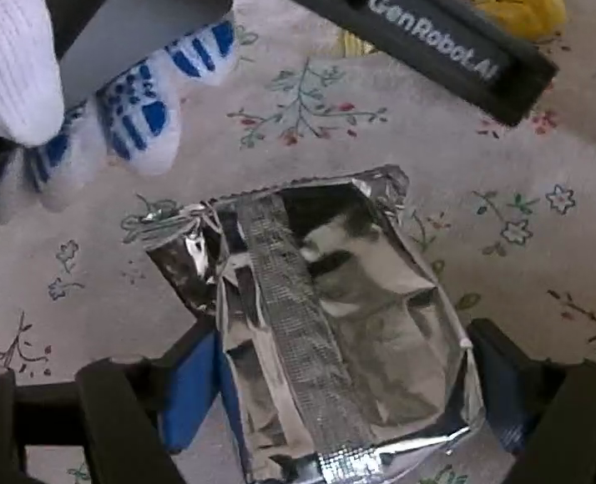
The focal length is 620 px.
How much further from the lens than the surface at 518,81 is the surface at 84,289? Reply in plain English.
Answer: How much farther the surface at 84,289 is than the surface at 518,81 from the camera: 8.0 centimeters.
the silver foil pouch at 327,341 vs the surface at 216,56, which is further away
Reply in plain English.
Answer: Between the surface at 216,56 and the silver foil pouch at 327,341, the one that lies farther from the camera is the surface at 216,56.
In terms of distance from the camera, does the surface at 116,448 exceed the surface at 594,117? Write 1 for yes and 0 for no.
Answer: 0
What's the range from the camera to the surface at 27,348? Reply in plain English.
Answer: The distance from the camera to the surface at 27,348 is 20.3 centimeters.
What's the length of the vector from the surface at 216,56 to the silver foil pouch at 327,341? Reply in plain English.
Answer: The distance separating the surface at 216,56 and the silver foil pouch at 327,341 is roughly 8.6 centimeters.
